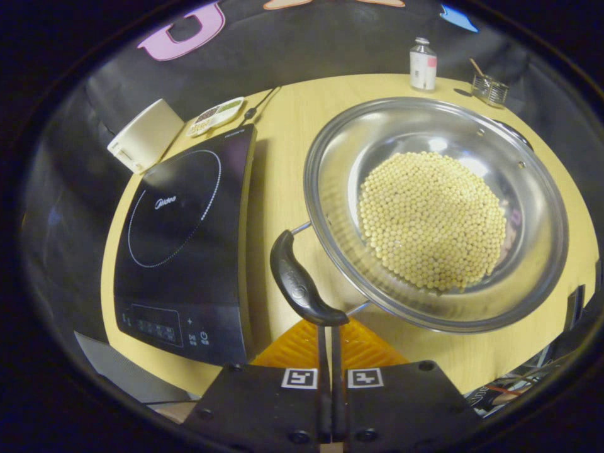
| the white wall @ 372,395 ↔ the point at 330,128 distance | Not in frame. |
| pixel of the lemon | Not in the image. |
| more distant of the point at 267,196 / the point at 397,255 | The point at 267,196. |
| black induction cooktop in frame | YES. |
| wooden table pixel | 280,157 |
